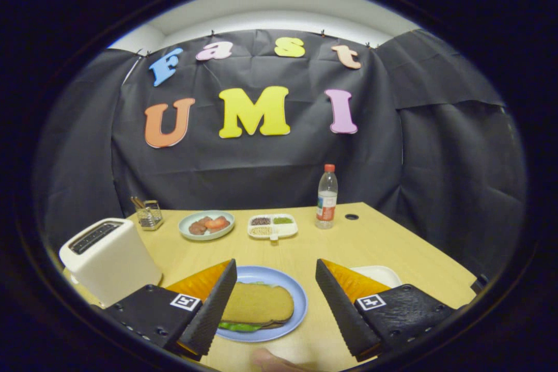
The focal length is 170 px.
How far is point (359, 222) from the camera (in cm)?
55.3
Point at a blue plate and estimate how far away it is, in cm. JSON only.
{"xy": [251, 274], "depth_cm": 29.5}
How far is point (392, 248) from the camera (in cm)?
36.8
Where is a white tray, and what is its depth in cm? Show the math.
Pixel: (279, 230)
Opposite edges: (247, 228), (297, 225)
Size in the image = sqrt((297 - 247)^2 + (228 - 225)^2) = 50 px
Actual size: about 15.9 cm
Depth = focal length * actual size / size in the image = 170 * 15.9 / 50 = 54.1 cm
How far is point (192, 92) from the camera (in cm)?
64.6
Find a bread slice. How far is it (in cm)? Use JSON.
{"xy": [260, 310], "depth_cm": 14.9}
